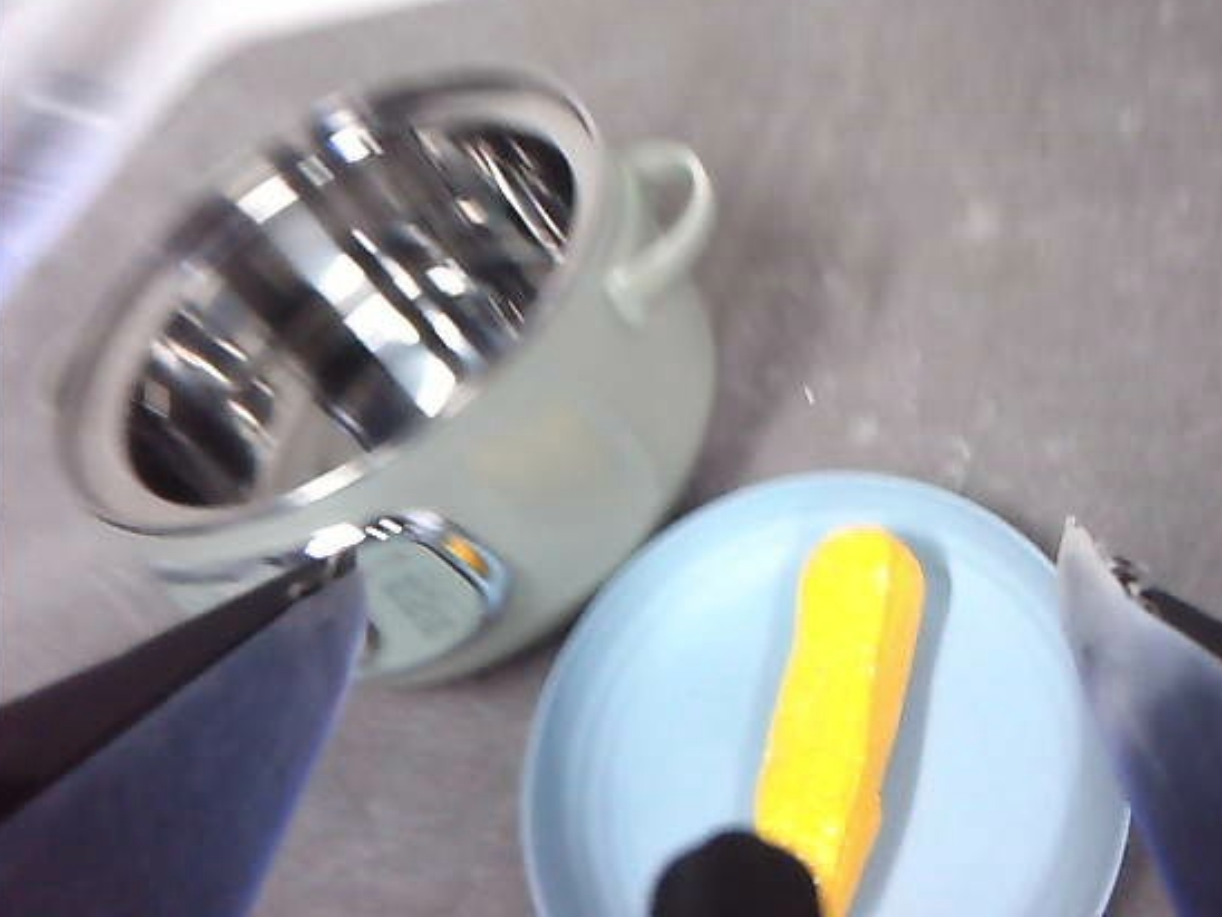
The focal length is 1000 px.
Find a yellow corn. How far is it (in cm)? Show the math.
Position in the image: (864, 583)
Edge pixels: (777, 707), (895, 731)
Size in the image = √((895 - 777)² + (731 - 707)²) = 120 px
Actual size ≈ 3.8 cm
Depth = focal length × actual size / size in the image = 1000 × 3.8 / 120 = 31.7 cm
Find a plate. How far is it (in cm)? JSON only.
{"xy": [1006, 817], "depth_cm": 30.7}
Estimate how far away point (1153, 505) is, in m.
0.36
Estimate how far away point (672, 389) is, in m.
0.39
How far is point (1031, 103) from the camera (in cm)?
52.8
